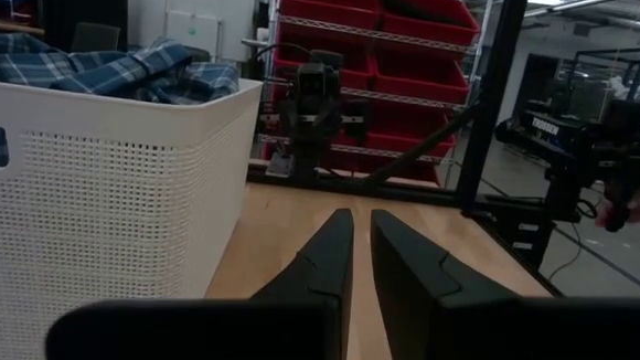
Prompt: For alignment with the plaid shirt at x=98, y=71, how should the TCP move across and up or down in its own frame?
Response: 17 cm left; 3 cm up

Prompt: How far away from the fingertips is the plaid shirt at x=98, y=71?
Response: ~24 cm

